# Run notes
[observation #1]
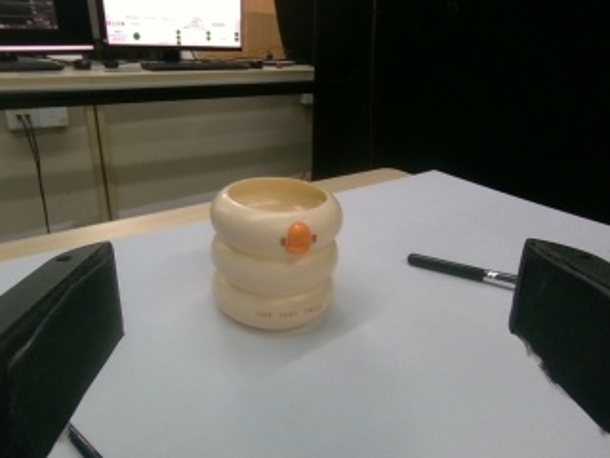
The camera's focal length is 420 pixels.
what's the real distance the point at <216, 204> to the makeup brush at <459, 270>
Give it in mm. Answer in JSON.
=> {"value_mm": 254}
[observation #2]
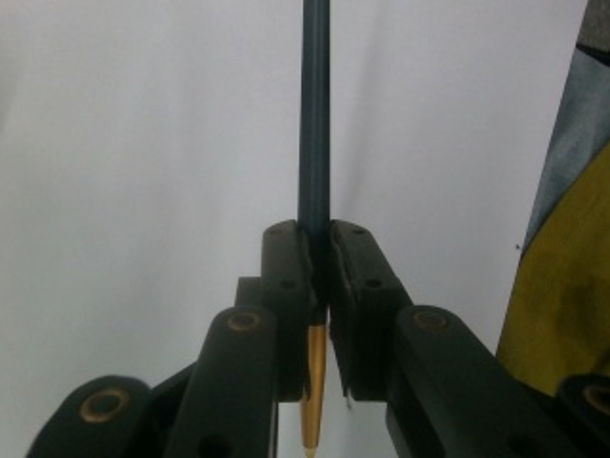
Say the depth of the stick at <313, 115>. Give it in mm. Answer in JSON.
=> {"value_mm": 99}
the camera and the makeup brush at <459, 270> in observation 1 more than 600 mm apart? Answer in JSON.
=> {"value": false}
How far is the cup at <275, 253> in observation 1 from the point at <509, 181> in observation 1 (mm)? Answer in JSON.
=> {"value_mm": 1103}
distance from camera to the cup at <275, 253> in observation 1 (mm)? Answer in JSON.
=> {"value_mm": 287}
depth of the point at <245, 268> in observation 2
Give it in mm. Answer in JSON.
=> {"value_mm": 184}
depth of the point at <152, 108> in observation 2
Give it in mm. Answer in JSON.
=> {"value_mm": 192}
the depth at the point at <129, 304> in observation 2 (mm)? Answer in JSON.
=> {"value_mm": 177}
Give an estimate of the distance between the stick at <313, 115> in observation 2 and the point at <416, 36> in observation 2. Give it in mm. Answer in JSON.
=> {"value_mm": 141}
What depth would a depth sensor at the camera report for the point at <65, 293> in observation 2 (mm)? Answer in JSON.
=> {"value_mm": 175}
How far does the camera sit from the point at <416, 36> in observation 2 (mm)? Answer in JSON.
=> {"value_mm": 210}
